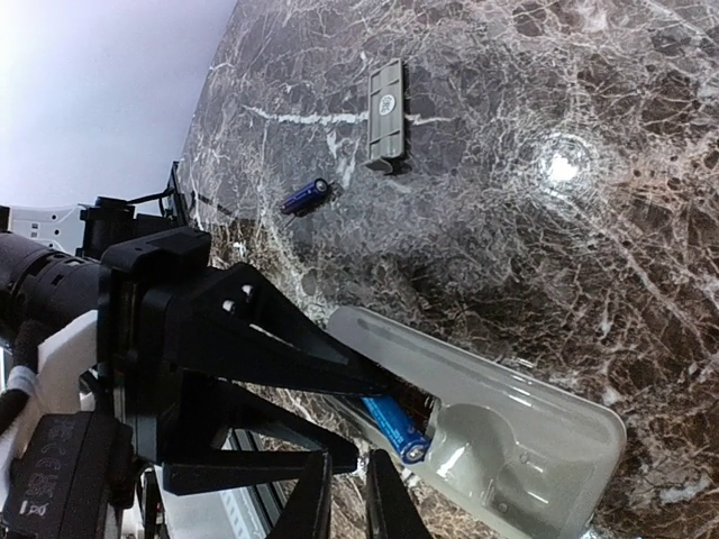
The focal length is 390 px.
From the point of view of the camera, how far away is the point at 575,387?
9.9 cm

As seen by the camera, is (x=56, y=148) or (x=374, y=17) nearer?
(x=374, y=17)

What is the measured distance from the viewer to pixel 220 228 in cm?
36.7

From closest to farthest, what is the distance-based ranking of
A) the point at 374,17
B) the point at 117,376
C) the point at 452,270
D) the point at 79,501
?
the point at 79,501 → the point at 117,376 → the point at 452,270 → the point at 374,17

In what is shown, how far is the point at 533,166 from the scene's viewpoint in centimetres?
11.7

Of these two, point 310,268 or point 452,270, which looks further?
point 310,268

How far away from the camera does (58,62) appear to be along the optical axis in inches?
17.13

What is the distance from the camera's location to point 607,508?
0.08 meters

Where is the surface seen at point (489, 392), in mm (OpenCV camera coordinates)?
(40, 34, 100)

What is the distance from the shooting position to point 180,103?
0.57 metres

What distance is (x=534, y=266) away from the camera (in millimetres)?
116

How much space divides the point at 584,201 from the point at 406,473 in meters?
0.13

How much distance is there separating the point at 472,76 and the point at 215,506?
1.400 feet

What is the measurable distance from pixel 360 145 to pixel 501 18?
97 millimetres

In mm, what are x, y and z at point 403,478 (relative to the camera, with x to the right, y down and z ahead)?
(24, 90, 149)

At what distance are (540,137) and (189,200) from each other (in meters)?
0.48

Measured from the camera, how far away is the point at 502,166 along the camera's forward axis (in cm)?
12.8
